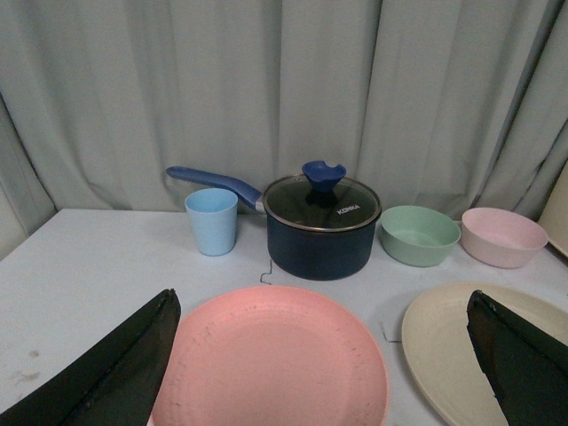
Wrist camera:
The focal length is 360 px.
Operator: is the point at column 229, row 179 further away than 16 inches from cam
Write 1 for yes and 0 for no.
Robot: 1
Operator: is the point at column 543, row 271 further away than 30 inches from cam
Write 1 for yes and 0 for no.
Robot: 0
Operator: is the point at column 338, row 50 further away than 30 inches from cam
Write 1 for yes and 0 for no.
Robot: 0
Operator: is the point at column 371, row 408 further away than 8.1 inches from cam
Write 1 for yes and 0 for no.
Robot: 1
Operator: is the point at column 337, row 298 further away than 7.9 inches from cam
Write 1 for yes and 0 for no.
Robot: 1
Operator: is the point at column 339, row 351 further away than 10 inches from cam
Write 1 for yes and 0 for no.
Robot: 1
